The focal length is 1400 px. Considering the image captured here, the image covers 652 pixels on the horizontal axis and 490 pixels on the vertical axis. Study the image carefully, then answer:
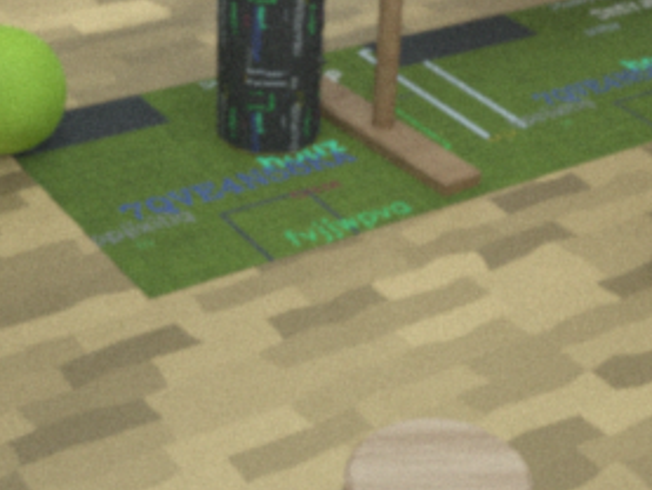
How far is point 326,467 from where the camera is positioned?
64.3cm

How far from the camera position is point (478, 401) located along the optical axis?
0.688m

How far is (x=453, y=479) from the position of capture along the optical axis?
459 mm

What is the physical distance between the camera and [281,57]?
2.781ft
